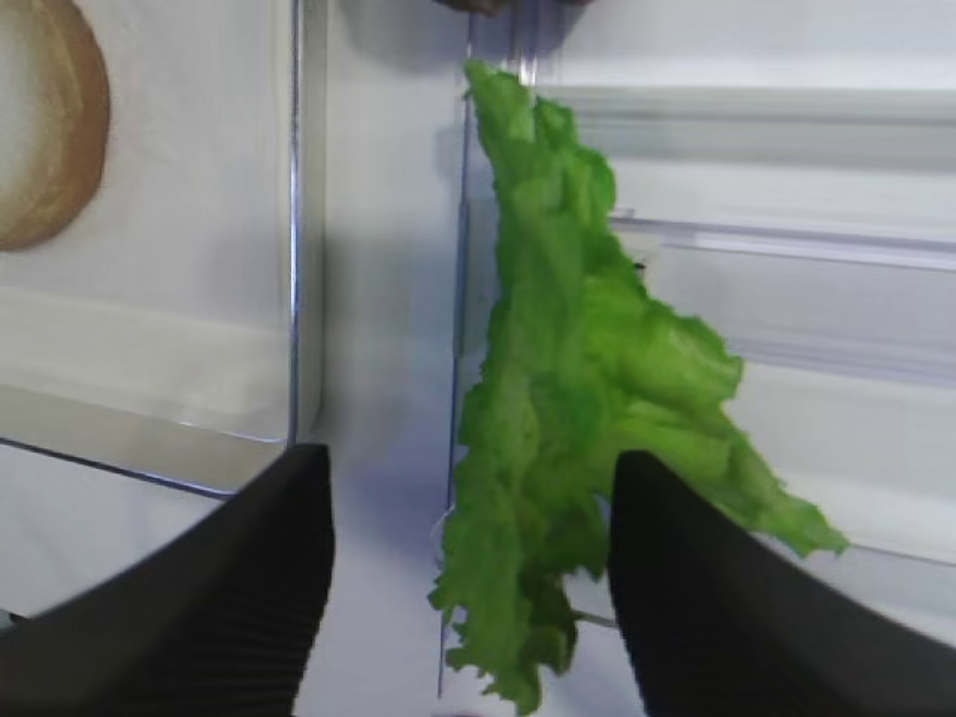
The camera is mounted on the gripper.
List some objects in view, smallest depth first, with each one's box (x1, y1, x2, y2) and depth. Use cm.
clear plastic container: [457, 0, 956, 624], 17.7 cm
bread slice: [0, 0, 111, 249], 23.3 cm

